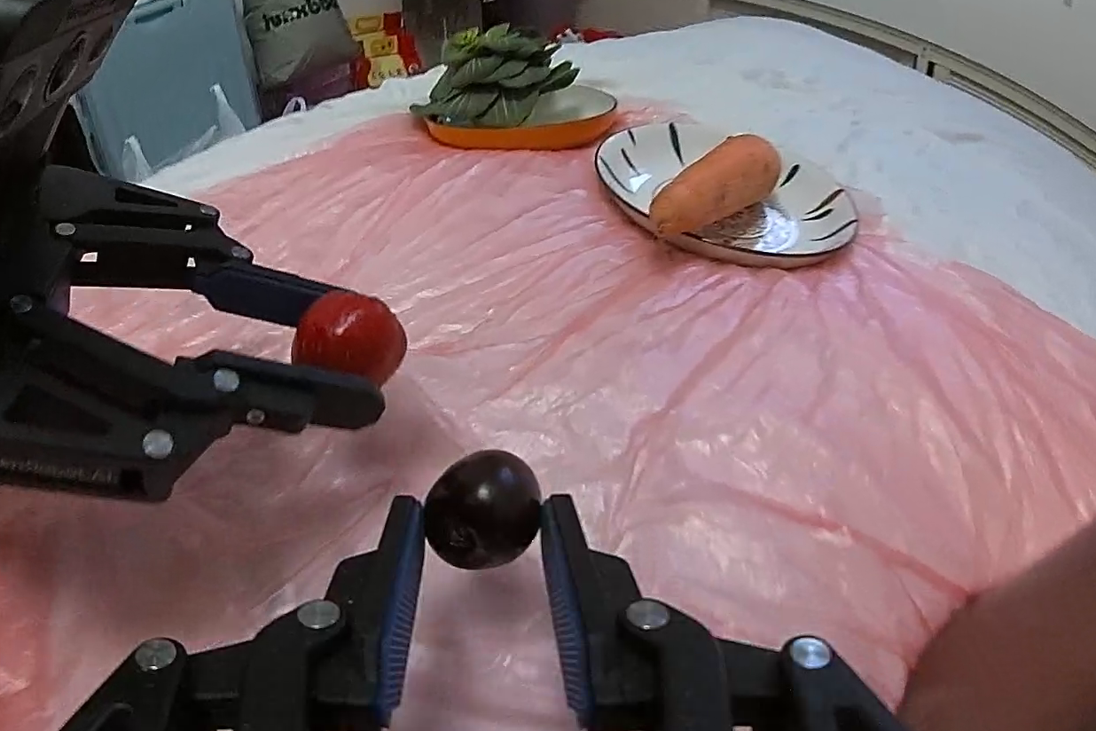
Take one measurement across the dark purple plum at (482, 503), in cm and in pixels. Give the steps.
Real size ≈ 2.7 cm
Edge pixels: (482, 451), (482, 569)
Apparent size = 569 - 451 = 118 px
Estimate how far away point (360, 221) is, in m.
0.305
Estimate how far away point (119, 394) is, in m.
0.111
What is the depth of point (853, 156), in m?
0.388
